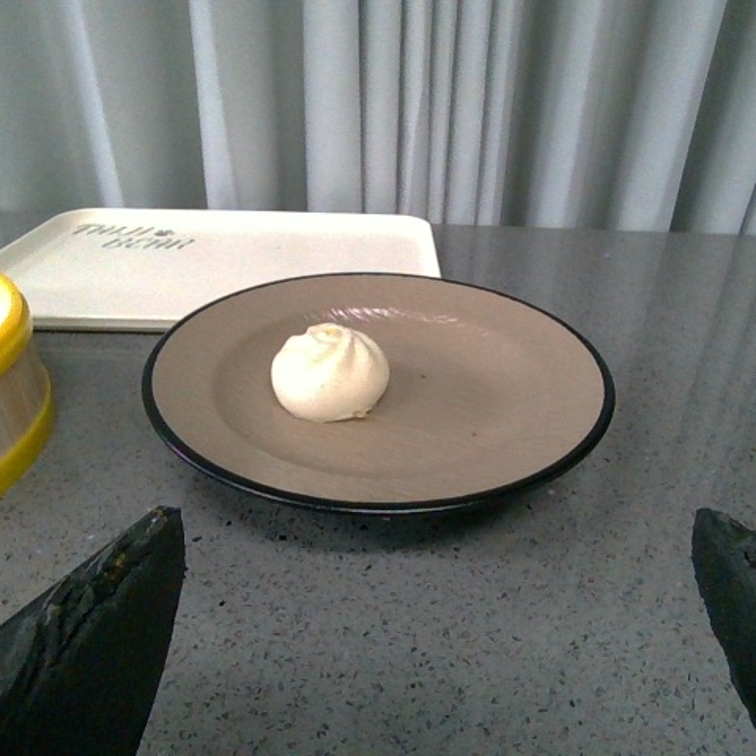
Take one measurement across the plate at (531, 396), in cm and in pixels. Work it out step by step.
Physical span ≈ 21.0 cm
Edge pixels: (144, 383), (614, 404)
Span in the image = sqrt((614 - 144)^2 + (404 - 383)^2) = 470 px
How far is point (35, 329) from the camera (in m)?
0.446
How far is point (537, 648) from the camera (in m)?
0.225
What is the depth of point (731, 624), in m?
0.089
